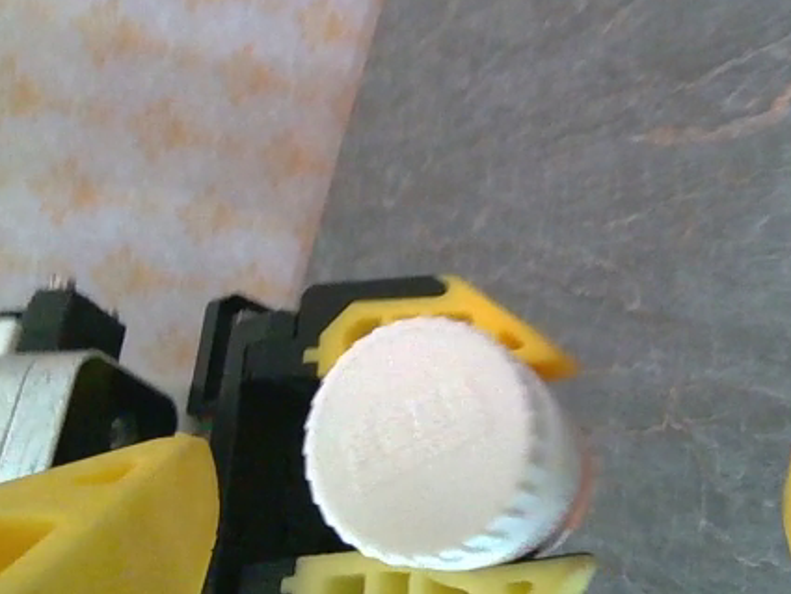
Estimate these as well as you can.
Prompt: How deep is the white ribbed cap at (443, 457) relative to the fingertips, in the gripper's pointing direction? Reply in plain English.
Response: Along the tool axis, the white ribbed cap at (443, 457) sits beyond the tool tip by 1.9 centimetres.

